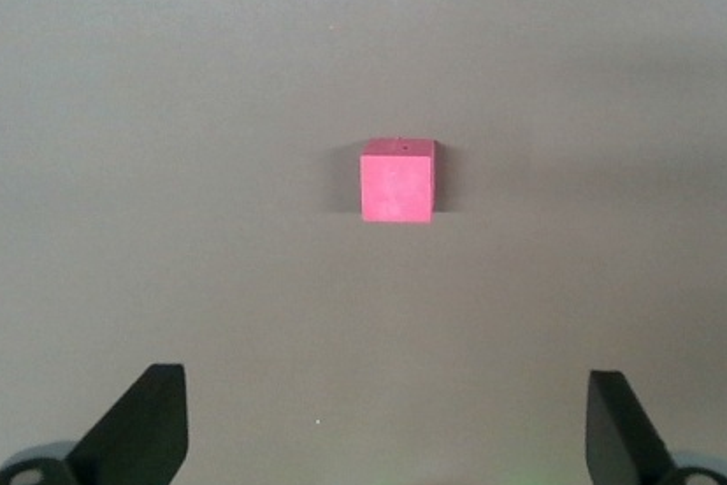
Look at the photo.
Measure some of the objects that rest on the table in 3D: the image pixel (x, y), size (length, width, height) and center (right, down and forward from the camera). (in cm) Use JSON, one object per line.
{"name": "pink cube", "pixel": [395, 174], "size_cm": [6.5, 6.0, 6.1], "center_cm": [3.2, -5.9, 60.2]}

